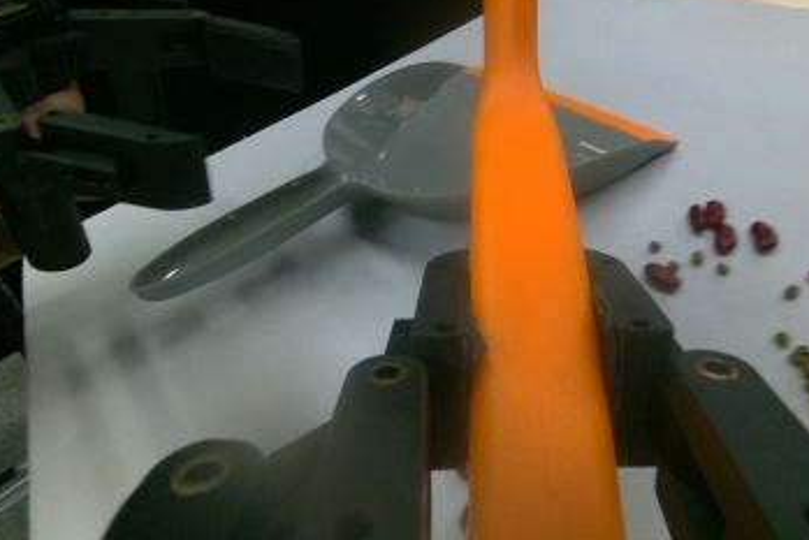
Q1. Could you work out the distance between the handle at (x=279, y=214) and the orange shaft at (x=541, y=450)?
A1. Roughly 20.0 cm.

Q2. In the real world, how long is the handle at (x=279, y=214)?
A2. Roughly 9.9 cm.

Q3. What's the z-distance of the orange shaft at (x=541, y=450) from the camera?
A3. Roughly 6.9 cm.

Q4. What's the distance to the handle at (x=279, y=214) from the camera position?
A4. Roughly 23.6 cm.

